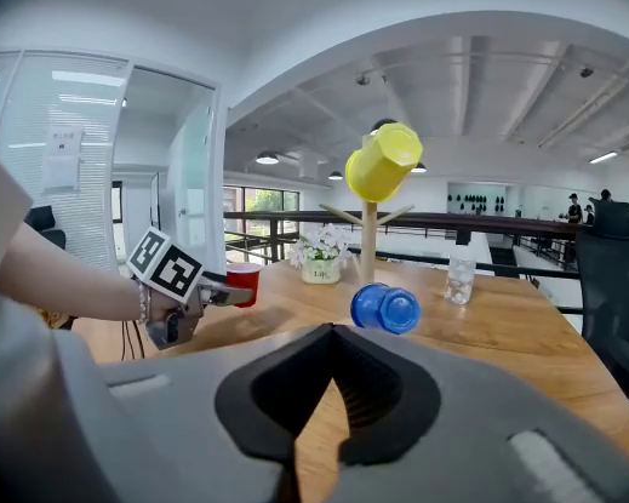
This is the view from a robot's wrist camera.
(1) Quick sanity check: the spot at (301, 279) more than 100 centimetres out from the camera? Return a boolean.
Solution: False
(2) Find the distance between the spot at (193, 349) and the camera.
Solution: Approximately 28.1 centimetres.
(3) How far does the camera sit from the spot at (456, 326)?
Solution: Approximately 30.7 centimetres.
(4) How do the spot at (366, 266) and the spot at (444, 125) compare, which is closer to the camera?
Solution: The spot at (366, 266).
